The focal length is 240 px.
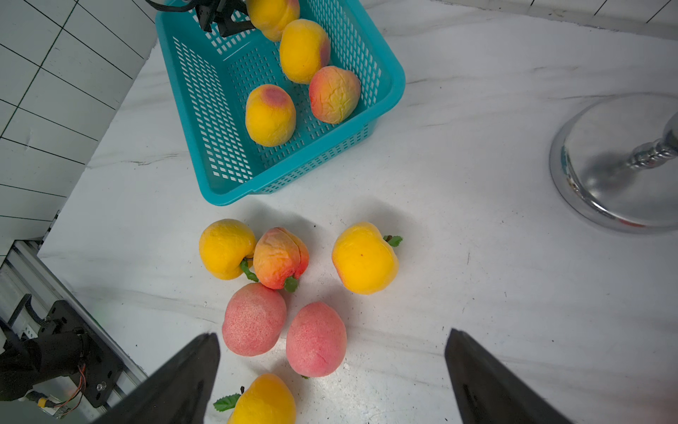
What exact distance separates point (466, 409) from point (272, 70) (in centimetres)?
48.1

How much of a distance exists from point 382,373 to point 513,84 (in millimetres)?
392

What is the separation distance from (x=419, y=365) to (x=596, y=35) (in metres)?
0.451

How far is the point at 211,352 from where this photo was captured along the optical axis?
9.2 cm

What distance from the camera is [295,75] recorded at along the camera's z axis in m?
0.358

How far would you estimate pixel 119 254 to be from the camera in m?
0.433

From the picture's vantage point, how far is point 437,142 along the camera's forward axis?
1.085 feet

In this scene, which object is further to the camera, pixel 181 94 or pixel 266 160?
pixel 266 160

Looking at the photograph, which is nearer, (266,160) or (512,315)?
(512,315)

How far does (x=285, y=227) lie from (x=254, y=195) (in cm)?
7.5

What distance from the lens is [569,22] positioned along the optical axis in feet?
1.039

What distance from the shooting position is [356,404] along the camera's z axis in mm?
292

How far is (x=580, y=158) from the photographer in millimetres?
269

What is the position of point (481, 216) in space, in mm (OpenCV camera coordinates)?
(191, 5, 299)

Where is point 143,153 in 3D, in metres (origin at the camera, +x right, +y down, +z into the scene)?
(-0.368, -0.107, 0.468)

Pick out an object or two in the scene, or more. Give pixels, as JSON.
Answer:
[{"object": "basket", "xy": [311, 161]}]

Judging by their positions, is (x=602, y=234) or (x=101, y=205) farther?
(x=101, y=205)

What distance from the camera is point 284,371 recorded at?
1.052 feet
